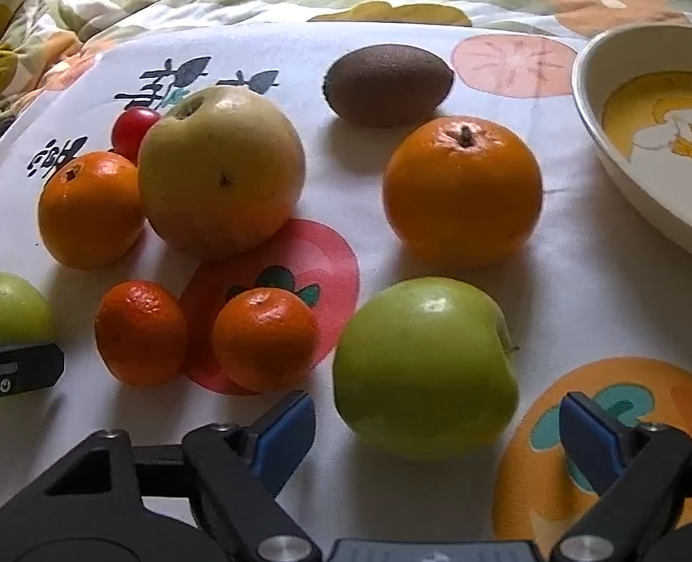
The distance between the camera and the cherry tomato @ <134, 131> comes out to 265 millimetres.
The straight-line distance between the cherry tomato @ <134, 131> and the larger glossy green apple @ <425, 367> is 228 millimetres.
Of the larger glossy green apple @ <425, 367> and the white fruit-printed cloth @ <599, 331>, the shallower in depth is the larger glossy green apple.
